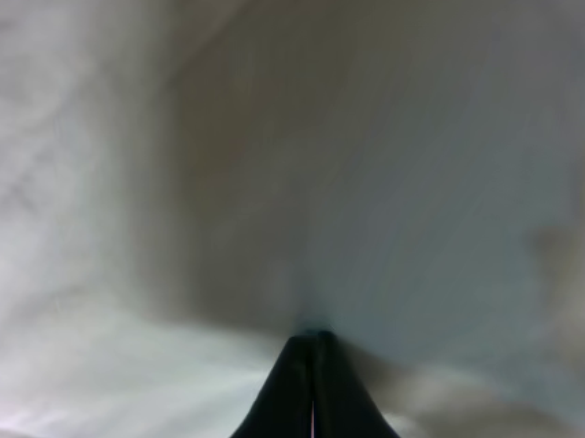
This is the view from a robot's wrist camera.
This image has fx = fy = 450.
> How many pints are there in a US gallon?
There are 8 US pints in one US gallon.
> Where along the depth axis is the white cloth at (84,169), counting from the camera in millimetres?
approx. 97 millimetres
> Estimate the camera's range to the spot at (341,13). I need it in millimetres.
approx. 71 millimetres
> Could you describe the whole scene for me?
This is a blurry close-up of pale, white-to-grey material that looks like fabric, with a darker grey-brown shadowed area across the middle. A dark, pointed gripper tip comes in from the bottom edge. Little else can be made out clearly.
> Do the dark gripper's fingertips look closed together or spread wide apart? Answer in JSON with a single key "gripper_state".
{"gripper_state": "closed together"}
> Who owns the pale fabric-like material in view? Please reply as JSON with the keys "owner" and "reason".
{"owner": null, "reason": "The photo can't show who owns the material, so I can't tell."}
